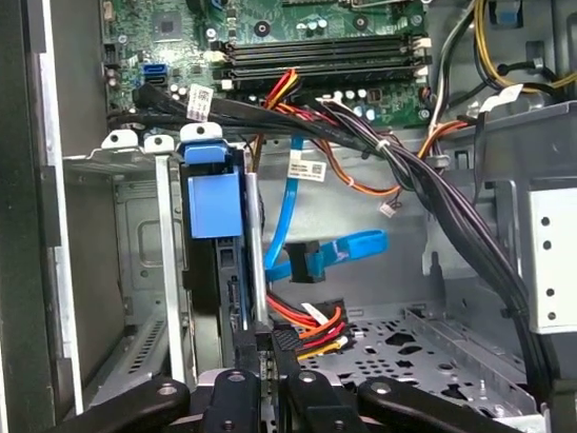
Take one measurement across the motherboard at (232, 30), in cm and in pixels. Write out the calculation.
Real size ~ 24.2 cm
Opposite edges: (103, 30), (424, 30)
Apparent size = 424 - 103 = 321 px
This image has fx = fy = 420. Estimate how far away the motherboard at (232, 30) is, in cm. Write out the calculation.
Distance from the camera = focal length * real size / apparent size = 420 * 24.2 / 321 = 31.7 cm
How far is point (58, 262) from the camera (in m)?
0.163
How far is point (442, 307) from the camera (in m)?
0.327
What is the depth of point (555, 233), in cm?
17.3
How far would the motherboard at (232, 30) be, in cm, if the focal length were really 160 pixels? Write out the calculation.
Distance from the camera = focal length * real size / apparent size = 160 * 24.2 / 321 = 12.1 cm
